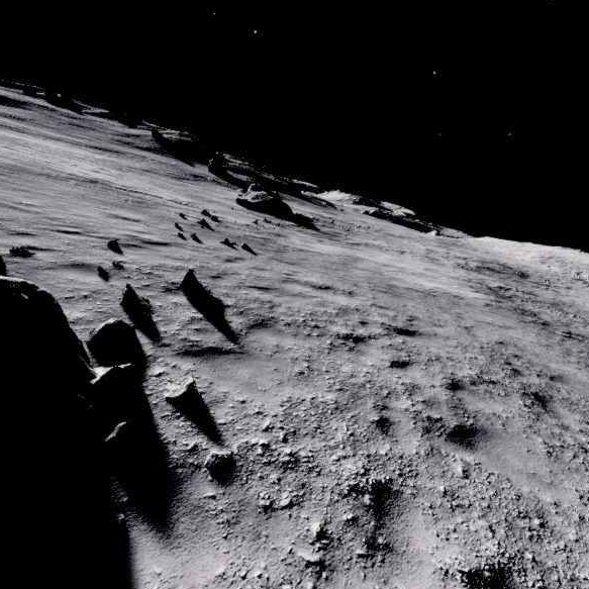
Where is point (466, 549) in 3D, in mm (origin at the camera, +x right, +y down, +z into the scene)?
(1633, 2421, 3052)

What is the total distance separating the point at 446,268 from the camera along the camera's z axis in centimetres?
2717

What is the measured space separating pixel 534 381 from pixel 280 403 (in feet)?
23.5

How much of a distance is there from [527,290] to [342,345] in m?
27.4

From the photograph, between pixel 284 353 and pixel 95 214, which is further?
pixel 95 214

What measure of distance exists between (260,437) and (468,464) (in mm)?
2840

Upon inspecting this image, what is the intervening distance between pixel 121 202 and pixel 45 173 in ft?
17.5

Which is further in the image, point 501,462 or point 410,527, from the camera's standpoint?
point 501,462

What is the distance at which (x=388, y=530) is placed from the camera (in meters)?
3.01

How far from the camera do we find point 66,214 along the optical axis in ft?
34.1

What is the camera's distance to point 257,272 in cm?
1039

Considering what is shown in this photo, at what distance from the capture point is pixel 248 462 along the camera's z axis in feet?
10.9

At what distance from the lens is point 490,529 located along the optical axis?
11.0 feet

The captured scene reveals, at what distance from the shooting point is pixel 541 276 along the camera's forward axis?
43.6 m

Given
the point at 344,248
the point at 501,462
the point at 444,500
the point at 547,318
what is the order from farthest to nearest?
the point at 344,248
the point at 547,318
the point at 501,462
the point at 444,500

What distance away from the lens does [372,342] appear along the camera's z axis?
24.3 ft

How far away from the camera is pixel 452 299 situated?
49.7ft

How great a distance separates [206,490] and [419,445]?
293 cm

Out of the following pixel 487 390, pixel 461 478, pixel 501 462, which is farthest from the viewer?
pixel 487 390

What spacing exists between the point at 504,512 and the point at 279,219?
29080 mm

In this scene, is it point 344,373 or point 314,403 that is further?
point 344,373

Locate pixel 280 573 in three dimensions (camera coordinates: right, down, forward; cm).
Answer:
(-11, 209, 242)

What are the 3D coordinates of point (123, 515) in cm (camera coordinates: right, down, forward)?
(-130, 169, 246)
